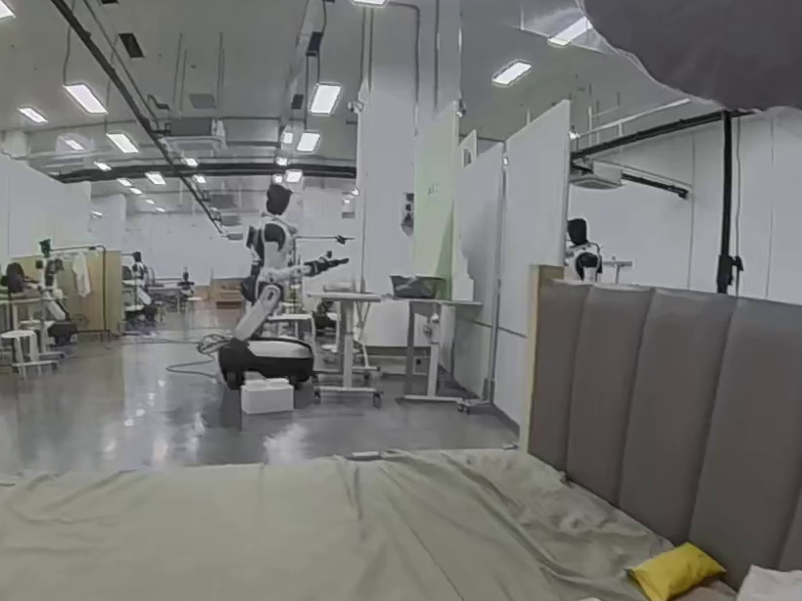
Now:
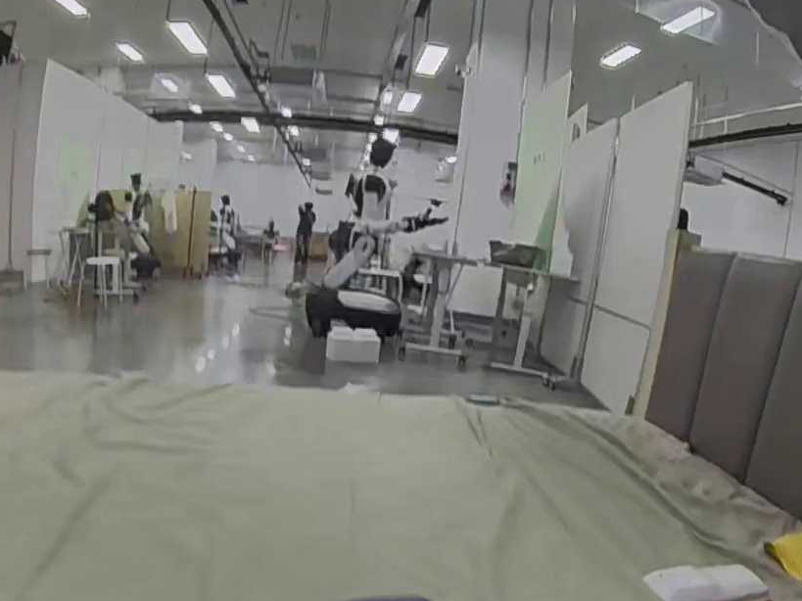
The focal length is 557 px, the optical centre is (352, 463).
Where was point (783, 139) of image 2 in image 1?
[678, 135]
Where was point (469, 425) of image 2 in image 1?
[345, 487]
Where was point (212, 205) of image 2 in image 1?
[124, 263]
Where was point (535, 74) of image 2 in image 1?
[425, 103]
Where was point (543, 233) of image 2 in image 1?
[442, 263]
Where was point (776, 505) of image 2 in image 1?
[646, 526]
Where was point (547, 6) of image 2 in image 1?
[433, 33]
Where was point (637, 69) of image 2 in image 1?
[529, 84]
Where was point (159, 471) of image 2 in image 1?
[54, 573]
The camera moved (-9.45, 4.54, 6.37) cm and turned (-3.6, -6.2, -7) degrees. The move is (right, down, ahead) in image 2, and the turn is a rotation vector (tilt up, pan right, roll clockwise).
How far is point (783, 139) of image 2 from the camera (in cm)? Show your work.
In image 1: (678, 135)
Lens distortion: too large to triangulate
Depth ≈ 534.6 cm
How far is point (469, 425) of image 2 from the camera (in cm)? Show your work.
In image 1: (345, 487)
Lens distortion: small
Without the rotation = (345, 487) rotated by (3.6, 6.2, 7) degrees = (405, 455)
Parallax in x = 405 - 469 = -64 px
Pixels from centre = 405 - 352 = 53 px
Depth = (focal length · move right - pixels from centre · move ahead) / parallax = (557 · (-9.45) - 53 · 6.37) / (-64) = (-5263.65 - 337.61) / (-64) = -5601.26 / (-64) = 87.5 cm
